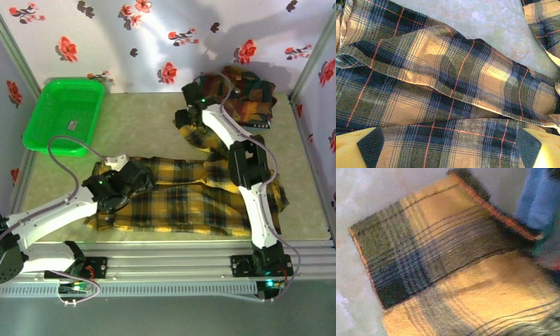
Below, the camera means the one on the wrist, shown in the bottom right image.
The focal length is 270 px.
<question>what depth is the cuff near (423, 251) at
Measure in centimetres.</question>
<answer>15.4 cm</answer>
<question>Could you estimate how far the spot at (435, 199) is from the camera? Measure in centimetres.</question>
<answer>15.5 cm</answer>
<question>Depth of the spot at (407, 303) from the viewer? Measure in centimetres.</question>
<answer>15.8 cm</answer>
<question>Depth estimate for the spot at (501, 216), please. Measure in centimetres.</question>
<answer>13.2 cm</answer>
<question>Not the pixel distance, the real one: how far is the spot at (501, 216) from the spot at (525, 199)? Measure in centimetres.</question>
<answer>4.1 cm</answer>
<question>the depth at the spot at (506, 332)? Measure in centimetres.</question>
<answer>15.1 cm</answer>
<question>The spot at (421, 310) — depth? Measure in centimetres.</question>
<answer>15.6 cm</answer>
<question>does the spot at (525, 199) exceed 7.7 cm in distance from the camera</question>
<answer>yes</answer>
